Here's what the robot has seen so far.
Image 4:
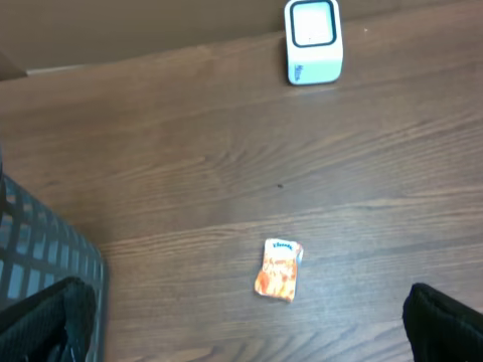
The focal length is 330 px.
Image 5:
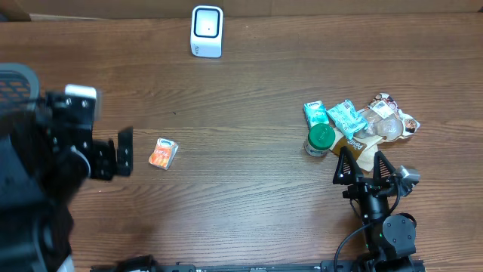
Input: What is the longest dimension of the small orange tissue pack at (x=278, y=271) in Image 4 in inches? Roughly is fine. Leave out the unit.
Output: 3
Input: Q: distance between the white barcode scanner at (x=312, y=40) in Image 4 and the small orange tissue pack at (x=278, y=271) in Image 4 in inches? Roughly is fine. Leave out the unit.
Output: 14
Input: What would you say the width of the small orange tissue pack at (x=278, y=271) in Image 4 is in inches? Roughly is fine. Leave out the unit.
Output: 2
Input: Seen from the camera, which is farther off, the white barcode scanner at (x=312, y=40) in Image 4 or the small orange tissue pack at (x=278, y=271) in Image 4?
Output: white barcode scanner
